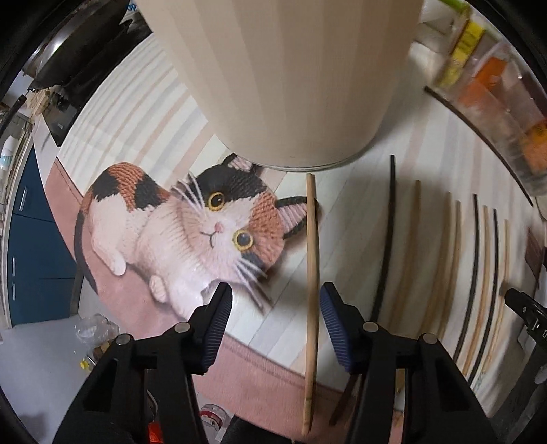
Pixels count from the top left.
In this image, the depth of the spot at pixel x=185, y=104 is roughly 0.176 m.
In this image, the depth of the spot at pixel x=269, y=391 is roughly 0.138 m.
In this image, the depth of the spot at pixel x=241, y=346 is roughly 0.143 m.
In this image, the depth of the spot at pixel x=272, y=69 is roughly 0.066 m.
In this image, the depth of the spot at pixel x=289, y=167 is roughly 0.147 m.
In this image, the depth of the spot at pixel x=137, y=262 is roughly 0.159 m.
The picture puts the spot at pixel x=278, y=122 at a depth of 0.099 m.
